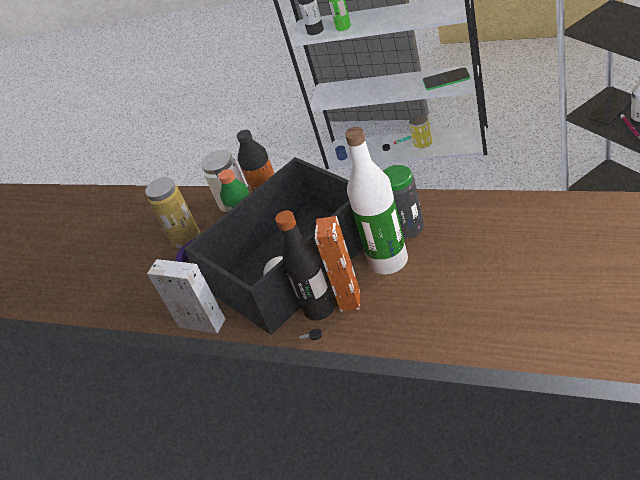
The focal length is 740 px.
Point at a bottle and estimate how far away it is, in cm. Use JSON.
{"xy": [253, 160], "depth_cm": 151.3}
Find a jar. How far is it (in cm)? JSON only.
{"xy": [172, 211], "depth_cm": 149.5}
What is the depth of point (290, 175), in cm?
149.9
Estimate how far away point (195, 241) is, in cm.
138.9
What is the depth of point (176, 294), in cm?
132.0
